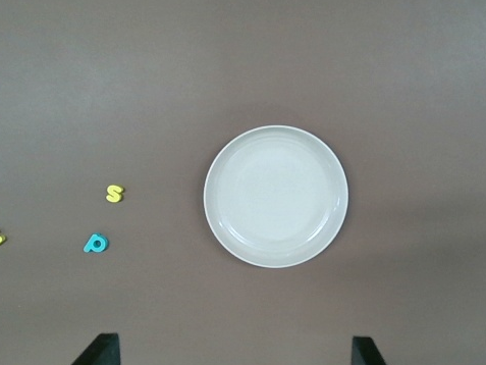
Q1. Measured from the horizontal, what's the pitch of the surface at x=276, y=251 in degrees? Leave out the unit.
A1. 22

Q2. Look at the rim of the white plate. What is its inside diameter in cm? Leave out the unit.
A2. 18.6

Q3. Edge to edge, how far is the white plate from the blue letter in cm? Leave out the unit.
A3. 14.9

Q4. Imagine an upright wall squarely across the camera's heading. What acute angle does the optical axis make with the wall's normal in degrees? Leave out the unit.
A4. 83

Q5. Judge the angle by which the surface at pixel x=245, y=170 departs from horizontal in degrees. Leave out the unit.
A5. 3

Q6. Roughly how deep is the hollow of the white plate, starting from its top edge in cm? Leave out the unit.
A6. 1.5

